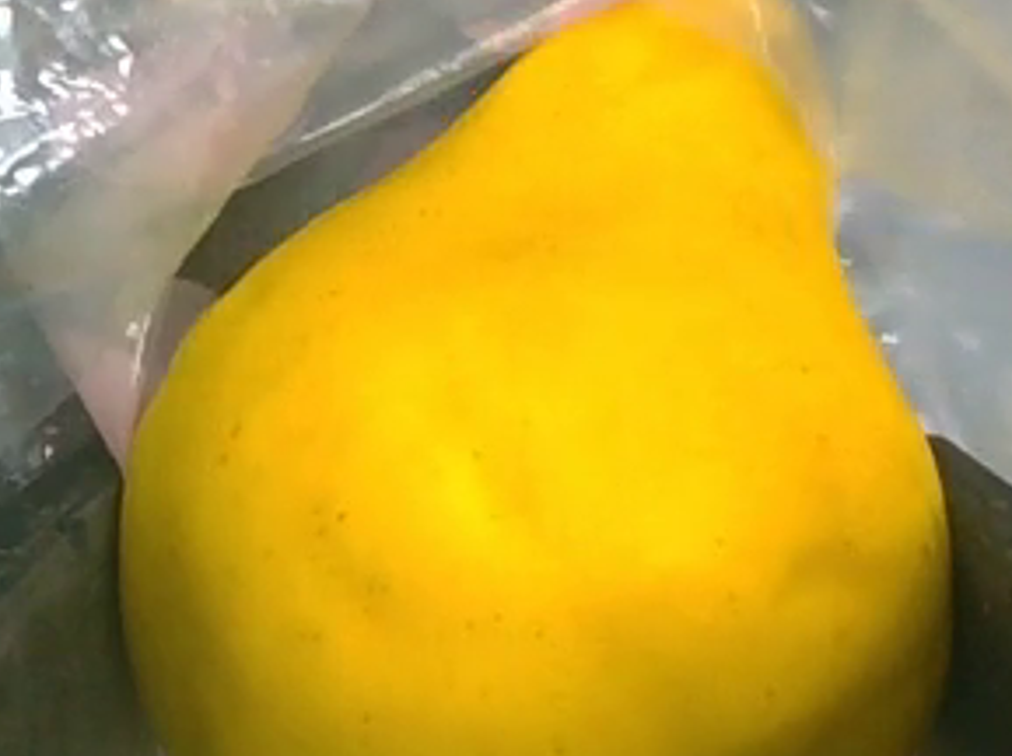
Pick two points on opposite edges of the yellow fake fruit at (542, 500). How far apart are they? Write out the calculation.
Real size ≈ 6.3 cm
Opposite edges: (131, 637), (892, 385)
Size in pixels = √((892 − 131)² + (637 − 385)²) = 802 px
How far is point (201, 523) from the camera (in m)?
0.113
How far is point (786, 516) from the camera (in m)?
0.111
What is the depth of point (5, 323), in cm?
16.2
